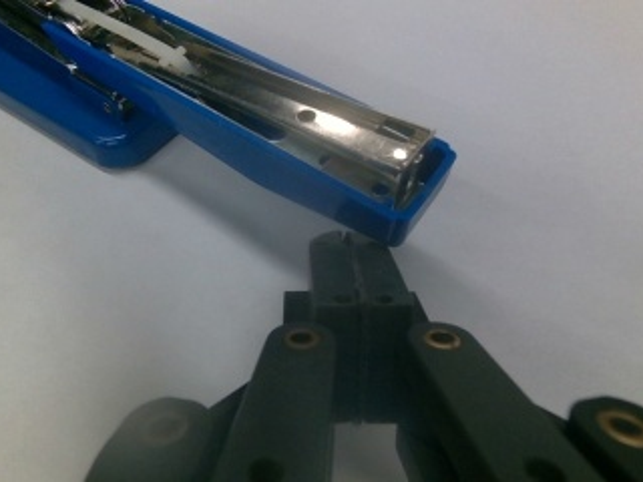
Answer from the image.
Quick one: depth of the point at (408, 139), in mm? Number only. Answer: 89
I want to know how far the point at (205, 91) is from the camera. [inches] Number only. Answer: 4.0
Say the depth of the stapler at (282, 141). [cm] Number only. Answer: 9.6
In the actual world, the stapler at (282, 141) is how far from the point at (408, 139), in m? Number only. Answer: 0.027
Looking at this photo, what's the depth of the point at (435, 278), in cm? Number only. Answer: 11.8
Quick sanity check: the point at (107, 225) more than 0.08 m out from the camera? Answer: yes
